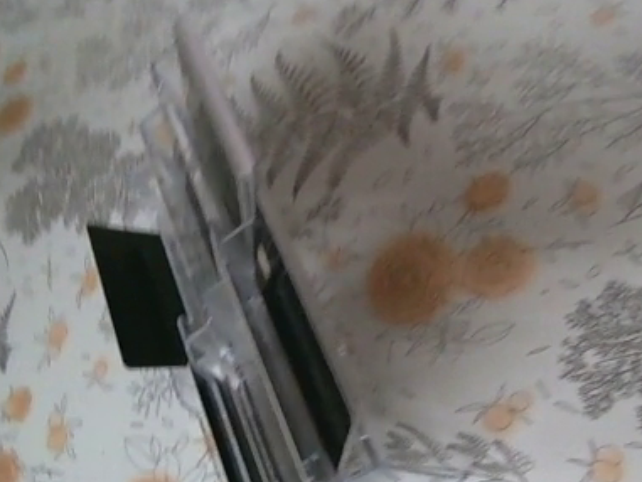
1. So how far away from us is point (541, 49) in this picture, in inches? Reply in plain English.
Maybe 12.8 inches.
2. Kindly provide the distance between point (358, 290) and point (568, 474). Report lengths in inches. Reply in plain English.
roughly 5.1 inches
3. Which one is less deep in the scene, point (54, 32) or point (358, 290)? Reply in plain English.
Pretty sure it's point (358, 290).
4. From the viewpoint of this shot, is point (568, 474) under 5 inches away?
No
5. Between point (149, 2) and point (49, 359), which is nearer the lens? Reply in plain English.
Point (49, 359) is nearer the lens.
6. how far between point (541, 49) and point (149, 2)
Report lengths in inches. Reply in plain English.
Somewhere around 11.1 inches.
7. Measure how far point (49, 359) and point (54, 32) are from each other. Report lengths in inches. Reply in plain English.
Roughly 9.8 inches in a straight line.
